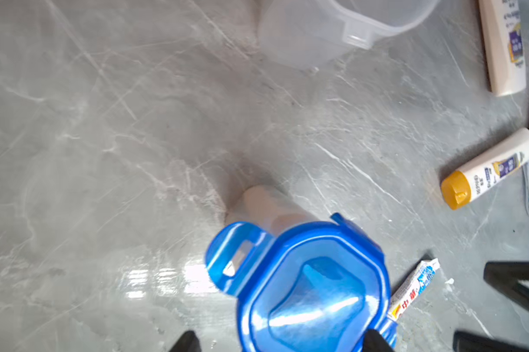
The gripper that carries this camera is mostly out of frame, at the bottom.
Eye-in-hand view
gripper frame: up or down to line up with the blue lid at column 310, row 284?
Down.
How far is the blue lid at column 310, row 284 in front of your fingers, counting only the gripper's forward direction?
Approximately 4.7 centimeters.
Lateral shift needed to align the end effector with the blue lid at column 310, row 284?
Right by 1.4 centimeters.
